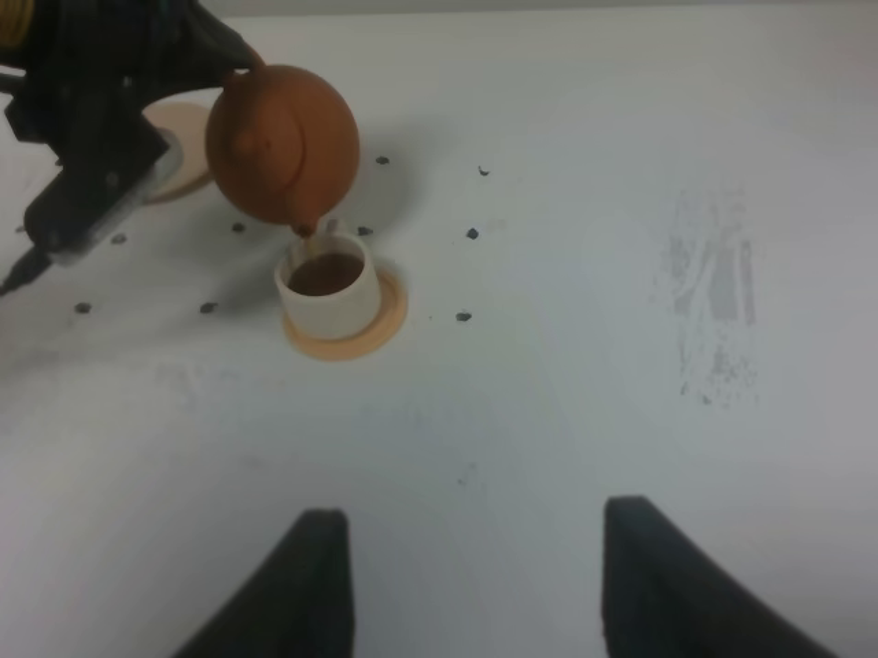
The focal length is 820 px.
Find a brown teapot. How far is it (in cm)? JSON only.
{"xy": [281, 147], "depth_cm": 38.9}
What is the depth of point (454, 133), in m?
0.597
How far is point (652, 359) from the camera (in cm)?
44.5
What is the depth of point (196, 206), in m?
0.576
